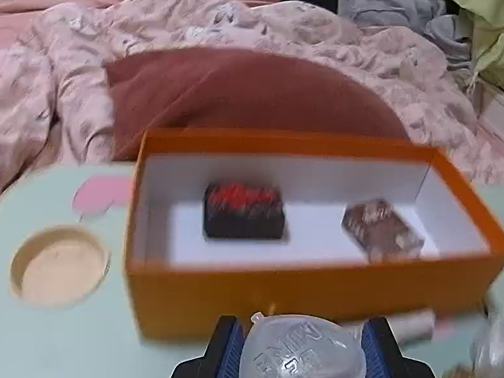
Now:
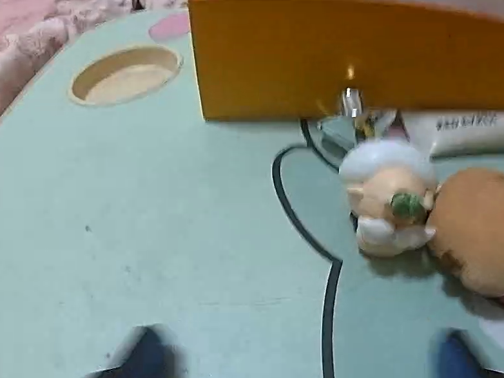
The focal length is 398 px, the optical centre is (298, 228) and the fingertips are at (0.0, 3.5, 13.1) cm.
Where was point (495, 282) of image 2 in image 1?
out of view
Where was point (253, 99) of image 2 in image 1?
[185, 326]
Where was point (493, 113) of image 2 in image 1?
[386, 320]
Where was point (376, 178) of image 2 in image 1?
out of view
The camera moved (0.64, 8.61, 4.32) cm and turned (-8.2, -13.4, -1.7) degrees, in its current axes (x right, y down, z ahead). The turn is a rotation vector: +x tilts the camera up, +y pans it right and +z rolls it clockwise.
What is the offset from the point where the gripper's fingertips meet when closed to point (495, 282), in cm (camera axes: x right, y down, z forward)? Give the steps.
Same point in image 1: out of view, so can't triangulate
Depth ≈ 11.6 cm
Right of the camera ≈ 6.3 cm
Down from the camera ≈ 1.7 cm
From the fingertips = (right, down, depth) - fingertips = (6.3, 1.7, 11.6) - (0.0, 3.5, 13.1) = (6.3, -1.8, -1.5) cm
Would the fingertips close on that exact spot? no
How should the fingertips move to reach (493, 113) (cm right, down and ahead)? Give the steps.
Same point in image 1: (386, 320)
Lens distortion: too large to triangulate
Depth ≈ 18.4 cm
Right of the camera ≈ 10.2 cm
Down from the camera ≈ -6.0 cm
From the fingertips = (right, down, depth) - fingertips = (10.2, -6.0, 18.4) - (0.0, 3.5, 13.1) = (10.2, -9.5, 5.3) cm
Would the fingertips close on that exact spot? no
